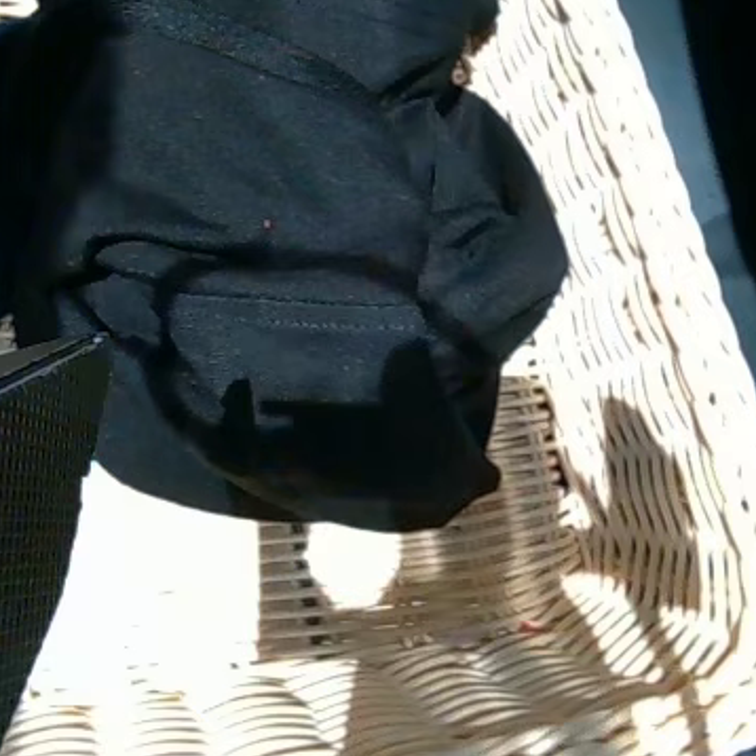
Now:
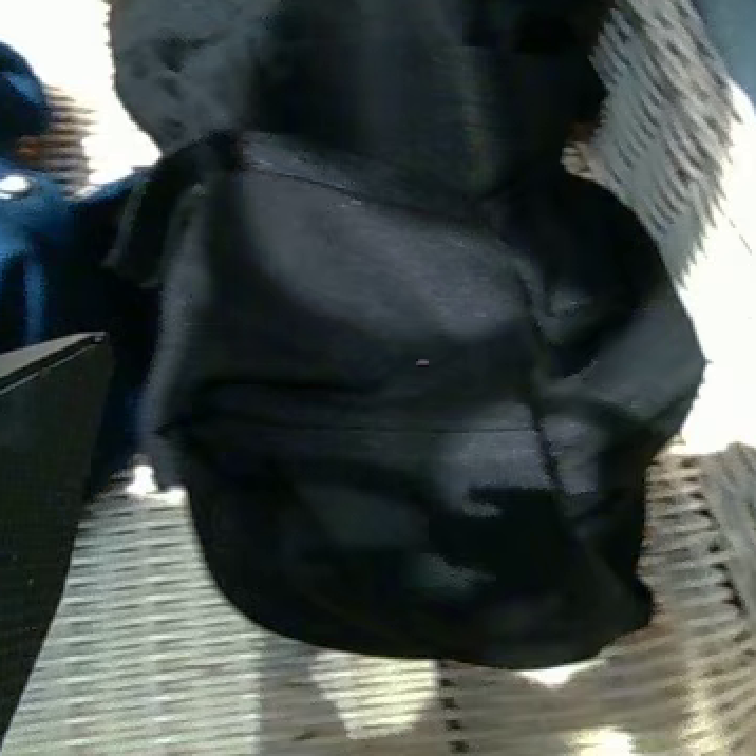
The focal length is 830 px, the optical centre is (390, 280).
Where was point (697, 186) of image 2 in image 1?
[574, 108]
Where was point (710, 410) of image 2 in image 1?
[561, 313]
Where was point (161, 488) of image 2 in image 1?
[24, 354]
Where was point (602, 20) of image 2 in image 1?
out of view
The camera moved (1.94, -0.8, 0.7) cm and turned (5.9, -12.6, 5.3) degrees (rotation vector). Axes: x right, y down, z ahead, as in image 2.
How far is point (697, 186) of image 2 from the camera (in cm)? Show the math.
Same point in image 1: (574, 108)
Lens distortion: small
Without the rotation = (574, 108) rotated by (-5.9, 12.6, -5.3) degrees = (759, 160)
Parallax in x = 759 − 697 = 62 px
Pixels from centre = 759 − 390 = 369 px
Depth = (focal length × move right − pixels from centre × move ahead) ÷ parallax = (830 × 1.94 − 369 × 0.7) ÷ 62 = (1610.2 − 258.3) ÷ 62 = 1351.9 ÷ 62 = 21.8 cm
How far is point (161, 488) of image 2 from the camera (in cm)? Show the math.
Same point in image 1: (24, 354)
Lens distortion: small
Without the rotation = (24, 354) rotated by (-5.9, 12.6, -5.3) degrees = (233, 457)
Parallax in x = 233 − 161 = 72 px
Pixels from centre = 233 − 390 = -157 px
Depth = (focal length × move right − pixels from centre × move ahead) ÷ parallax = (830 × 1.94 − (-157) × 0.7) ÷ 72 = (1610.2 − (-109.9)) ÷ 72 = 1720.1 ÷ 72 = 23.9 cm
